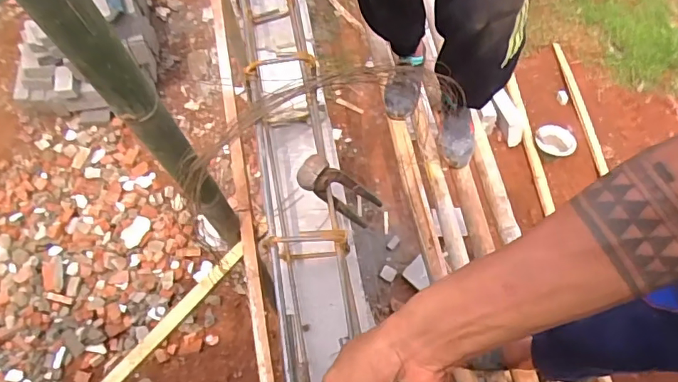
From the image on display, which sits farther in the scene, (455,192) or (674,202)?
(455,192)

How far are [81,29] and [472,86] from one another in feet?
2.60

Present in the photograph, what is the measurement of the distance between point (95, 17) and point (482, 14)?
0.64 meters

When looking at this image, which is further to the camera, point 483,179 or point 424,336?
point 483,179

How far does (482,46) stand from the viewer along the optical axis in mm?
1009

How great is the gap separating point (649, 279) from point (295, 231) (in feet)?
1.41

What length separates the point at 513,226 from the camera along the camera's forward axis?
1303 millimetres

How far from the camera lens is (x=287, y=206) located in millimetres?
665

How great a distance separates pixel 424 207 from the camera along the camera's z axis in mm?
1350

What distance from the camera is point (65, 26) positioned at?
0.59 meters

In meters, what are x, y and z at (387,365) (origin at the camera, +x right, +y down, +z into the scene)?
(0.035, 0.127, 0.371)

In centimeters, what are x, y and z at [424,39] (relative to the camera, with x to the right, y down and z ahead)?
(22.8, -40.5, 136.7)

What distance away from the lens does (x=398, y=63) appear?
1.42 m

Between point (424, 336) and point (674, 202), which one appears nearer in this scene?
point (674, 202)

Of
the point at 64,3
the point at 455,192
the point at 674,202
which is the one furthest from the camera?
the point at 455,192

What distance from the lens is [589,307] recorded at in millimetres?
336

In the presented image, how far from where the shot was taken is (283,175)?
67.9 cm

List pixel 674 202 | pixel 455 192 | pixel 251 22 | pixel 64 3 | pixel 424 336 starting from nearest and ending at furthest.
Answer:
pixel 674 202 → pixel 424 336 → pixel 64 3 → pixel 251 22 → pixel 455 192

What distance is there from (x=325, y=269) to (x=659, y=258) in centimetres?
38.9

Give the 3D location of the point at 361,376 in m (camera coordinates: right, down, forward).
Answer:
(0.016, 0.136, 0.375)

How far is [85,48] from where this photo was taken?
24.58 inches

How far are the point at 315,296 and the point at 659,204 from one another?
0.40 metres
